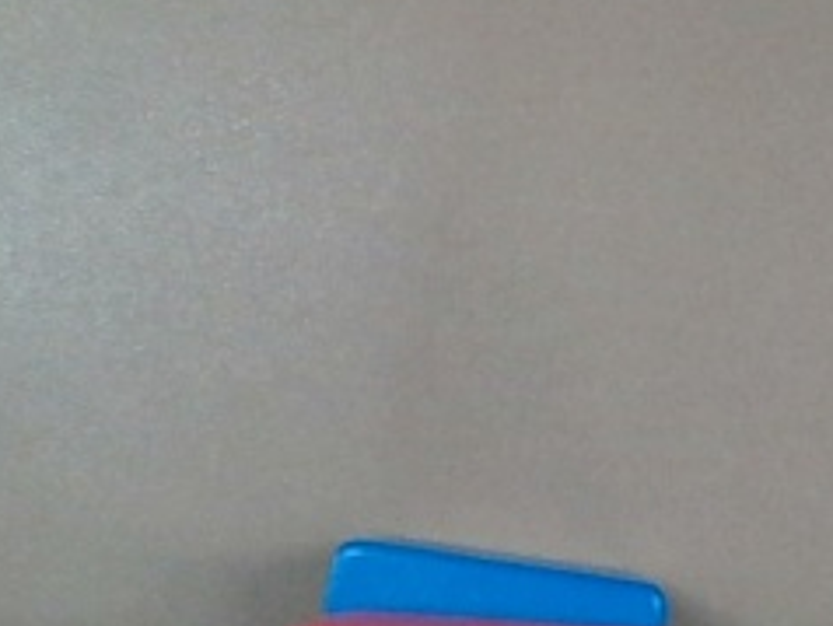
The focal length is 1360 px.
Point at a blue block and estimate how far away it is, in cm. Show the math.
Location: (376, 575)
Endpoints: (329, 573), (664, 594)
Span in the image = sqrt((664 - 329)^2 + (594 - 573)^2) = 336 px
Actual span ≈ 4.9 cm
Depth = focal length * actual span / span in the image = 1360 * 4.9 / 336 = 19.8 cm
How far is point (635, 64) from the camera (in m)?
0.258
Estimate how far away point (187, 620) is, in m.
0.237
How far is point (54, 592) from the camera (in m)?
0.238
